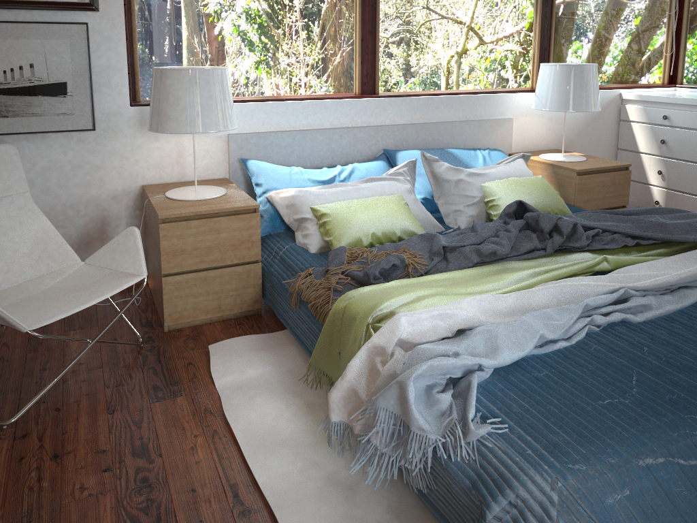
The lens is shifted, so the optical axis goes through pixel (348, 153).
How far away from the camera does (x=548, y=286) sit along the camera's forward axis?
2007 mm

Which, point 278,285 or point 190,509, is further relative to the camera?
point 278,285

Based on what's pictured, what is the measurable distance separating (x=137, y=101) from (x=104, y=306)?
3.34 ft

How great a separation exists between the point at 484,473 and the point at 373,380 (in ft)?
1.29

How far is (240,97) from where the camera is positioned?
3.27 metres

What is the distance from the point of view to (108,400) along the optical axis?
2.03 metres

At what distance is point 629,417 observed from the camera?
144 centimetres

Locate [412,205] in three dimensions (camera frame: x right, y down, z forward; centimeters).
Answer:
(31, 26, 290)

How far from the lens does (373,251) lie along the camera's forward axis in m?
2.39

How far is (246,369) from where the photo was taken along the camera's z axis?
218cm

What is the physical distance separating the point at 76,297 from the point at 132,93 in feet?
4.03

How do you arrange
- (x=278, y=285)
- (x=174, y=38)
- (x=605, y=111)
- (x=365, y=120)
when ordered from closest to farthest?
(x=278, y=285)
(x=174, y=38)
(x=365, y=120)
(x=605, y=111)

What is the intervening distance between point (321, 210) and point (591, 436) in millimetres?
1531

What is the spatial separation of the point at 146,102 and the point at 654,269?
7.93 feet

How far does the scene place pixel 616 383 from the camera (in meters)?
1.58

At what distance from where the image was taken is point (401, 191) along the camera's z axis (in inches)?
116

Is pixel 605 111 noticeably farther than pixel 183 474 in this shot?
Yes

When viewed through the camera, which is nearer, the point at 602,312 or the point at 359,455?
the point at 359,455

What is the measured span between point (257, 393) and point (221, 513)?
0.51 metres

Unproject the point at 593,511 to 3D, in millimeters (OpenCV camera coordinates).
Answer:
(492, 718, 1193)

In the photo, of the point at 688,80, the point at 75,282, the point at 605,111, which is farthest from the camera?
the point at 688,80

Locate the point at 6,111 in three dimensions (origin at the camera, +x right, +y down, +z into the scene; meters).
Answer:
(-1.53, -0.19, 2.66)

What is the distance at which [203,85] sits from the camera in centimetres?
256
